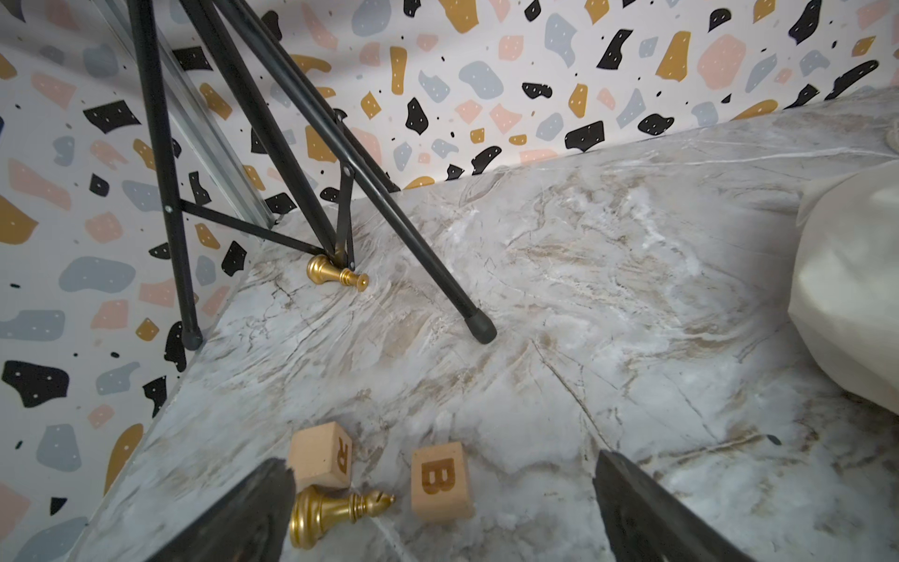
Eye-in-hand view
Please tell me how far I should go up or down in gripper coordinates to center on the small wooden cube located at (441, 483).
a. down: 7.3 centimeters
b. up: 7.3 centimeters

a

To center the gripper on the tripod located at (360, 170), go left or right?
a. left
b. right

a

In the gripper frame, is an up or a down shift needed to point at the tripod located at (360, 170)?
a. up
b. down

a

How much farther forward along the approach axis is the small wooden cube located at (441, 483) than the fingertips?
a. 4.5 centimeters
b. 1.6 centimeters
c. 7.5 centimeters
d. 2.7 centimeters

a

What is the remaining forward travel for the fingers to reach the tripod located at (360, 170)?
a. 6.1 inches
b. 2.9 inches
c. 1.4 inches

a

